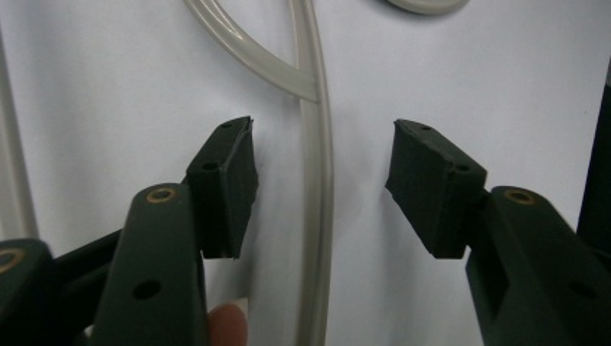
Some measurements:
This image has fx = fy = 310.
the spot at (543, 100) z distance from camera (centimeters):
13.8
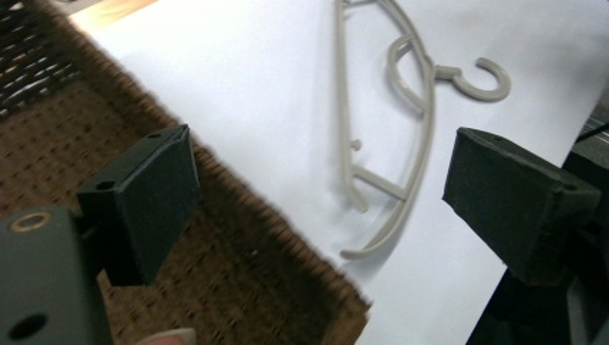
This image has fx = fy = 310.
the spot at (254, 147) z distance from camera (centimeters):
28.6
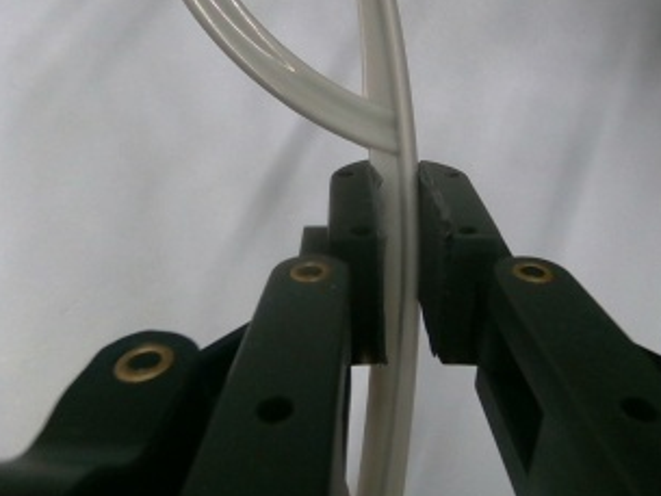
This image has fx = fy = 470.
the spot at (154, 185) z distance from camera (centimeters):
20.3
